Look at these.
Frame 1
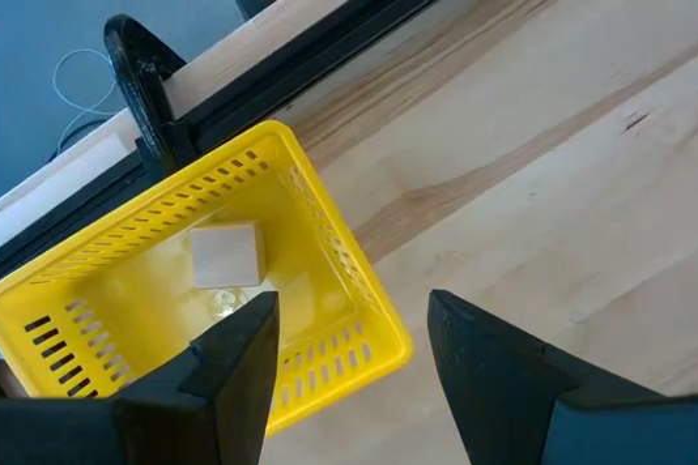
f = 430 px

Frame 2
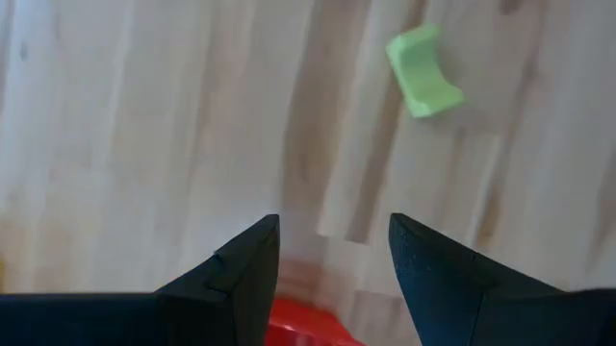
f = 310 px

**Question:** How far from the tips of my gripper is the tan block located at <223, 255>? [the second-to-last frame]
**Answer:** 10.1 cm

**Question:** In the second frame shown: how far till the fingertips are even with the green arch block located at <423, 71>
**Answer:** 15.8 cm

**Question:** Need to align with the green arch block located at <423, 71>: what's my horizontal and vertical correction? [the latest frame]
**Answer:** 7.7 cm to the right, then 4.9 cm up

